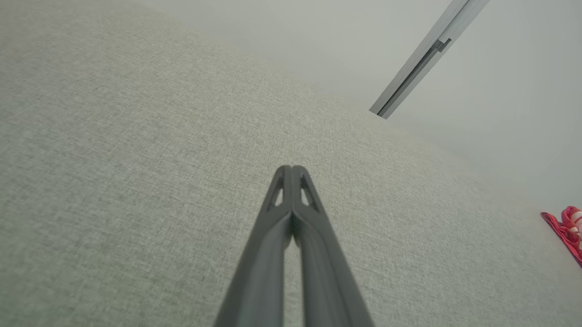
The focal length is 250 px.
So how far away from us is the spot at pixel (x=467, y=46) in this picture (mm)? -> 591 mm.
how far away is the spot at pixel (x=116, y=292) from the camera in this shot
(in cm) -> 12.4 cm.
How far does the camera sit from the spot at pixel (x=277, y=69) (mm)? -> 375 mm.
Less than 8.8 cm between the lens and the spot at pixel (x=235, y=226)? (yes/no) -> No.
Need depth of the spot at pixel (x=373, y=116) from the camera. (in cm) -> 41.1 cm.
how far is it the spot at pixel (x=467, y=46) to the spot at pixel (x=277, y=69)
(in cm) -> 52.6 cm.
